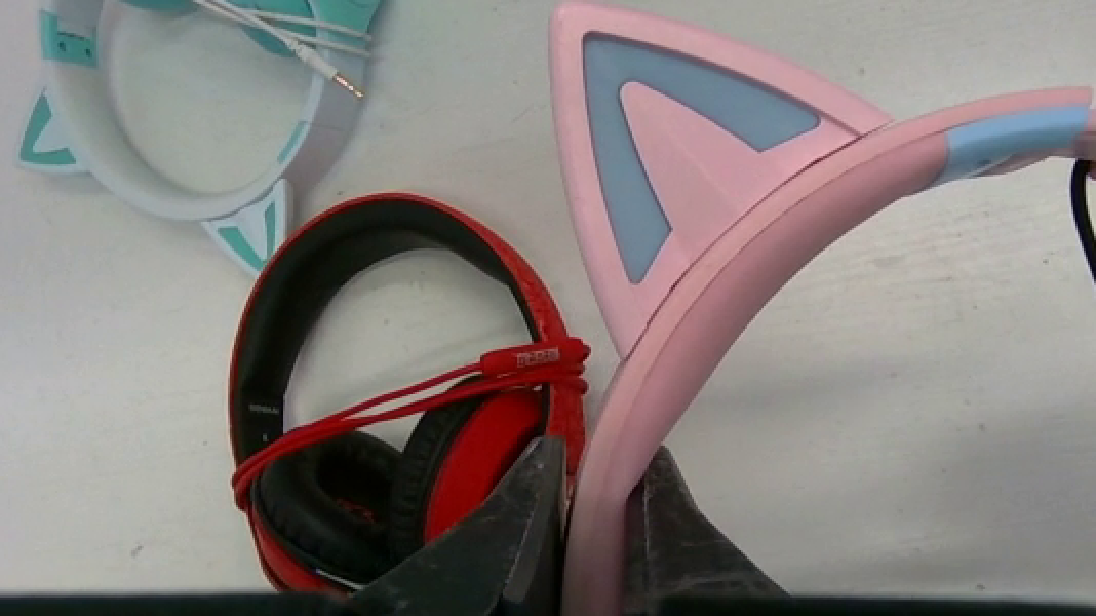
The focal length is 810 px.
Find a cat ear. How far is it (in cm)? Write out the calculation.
Pixel: (686, 124)
Edge pixels: (557, 11), (740, 219)
Size in the image = sqrt((740 - 557)^2 + (219 - 11)^2) = 277 px
True size ≈ 4.0 cm
Distance from the camera = focal length * true size / size in the image = 810 * 4.0 / 277 = 11.7 cm
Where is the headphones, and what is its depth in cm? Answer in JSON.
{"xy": [335, 504], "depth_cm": 31.3}
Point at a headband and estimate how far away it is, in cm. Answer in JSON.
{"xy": [70, 134], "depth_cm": 40.1}
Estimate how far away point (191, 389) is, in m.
0.416
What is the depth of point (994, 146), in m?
0.121
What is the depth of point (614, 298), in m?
0.117
